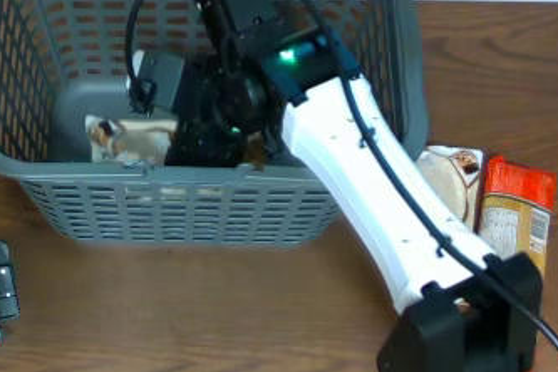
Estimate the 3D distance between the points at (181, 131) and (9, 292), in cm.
22.9
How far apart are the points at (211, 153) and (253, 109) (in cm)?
15.4
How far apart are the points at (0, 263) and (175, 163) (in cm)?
20.3
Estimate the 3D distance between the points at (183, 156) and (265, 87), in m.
0.18
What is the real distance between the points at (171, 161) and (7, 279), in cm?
20.4
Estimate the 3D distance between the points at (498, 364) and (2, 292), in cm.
39.3
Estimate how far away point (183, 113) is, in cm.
75.1
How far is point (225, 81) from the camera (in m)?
0.70
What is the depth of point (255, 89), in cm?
58.2
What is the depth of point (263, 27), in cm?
62.9
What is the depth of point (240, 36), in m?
0.62
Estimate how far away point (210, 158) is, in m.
0.74
